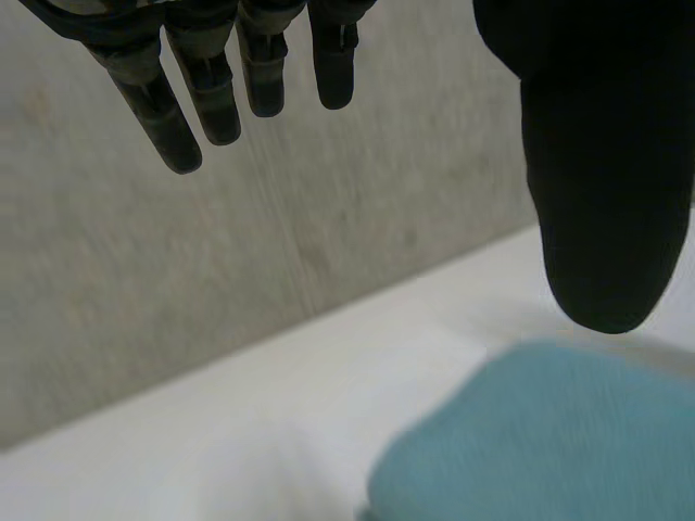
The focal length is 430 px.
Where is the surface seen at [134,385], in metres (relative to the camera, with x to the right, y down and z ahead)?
(-0.312, 0.177, 0.615)

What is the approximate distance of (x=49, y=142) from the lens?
531 mm

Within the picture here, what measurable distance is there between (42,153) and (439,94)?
0.598 m

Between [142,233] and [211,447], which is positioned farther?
[142,233]

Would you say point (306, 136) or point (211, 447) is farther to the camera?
point (306, 136)

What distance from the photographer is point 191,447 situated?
0.467m

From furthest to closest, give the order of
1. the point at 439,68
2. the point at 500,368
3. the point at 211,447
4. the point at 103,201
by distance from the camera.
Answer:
the point at 439,68
the point at 103,201
the point at 211,447
the point at 500,368

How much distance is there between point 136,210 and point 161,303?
5.38 inches

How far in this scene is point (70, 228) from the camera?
0.555 m

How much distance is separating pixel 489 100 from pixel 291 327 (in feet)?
1.769

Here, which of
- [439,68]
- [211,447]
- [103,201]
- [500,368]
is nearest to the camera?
[500,368]

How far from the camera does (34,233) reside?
541 millimetres

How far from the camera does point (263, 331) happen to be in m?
0.680

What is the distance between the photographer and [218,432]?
18.90 inches

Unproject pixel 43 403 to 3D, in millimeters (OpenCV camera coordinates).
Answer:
(-414, 190, 574)

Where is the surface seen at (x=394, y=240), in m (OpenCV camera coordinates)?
(0.081, -0.041, 0.746)

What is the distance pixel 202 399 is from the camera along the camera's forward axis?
56.0 centimetres

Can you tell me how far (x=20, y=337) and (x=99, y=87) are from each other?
0.341 m

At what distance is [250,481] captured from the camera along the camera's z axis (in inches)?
15.54

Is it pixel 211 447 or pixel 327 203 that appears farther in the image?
pixel 327 203

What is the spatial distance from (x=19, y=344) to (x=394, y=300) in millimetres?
531

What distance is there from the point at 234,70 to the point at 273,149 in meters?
0.120

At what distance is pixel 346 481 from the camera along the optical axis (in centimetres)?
36.3
